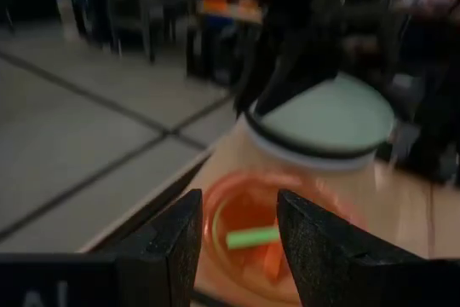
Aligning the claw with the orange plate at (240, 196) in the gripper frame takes 1.1 cm to the right and 8.0 cm down.
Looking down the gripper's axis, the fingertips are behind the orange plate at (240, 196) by 15.5 cm.
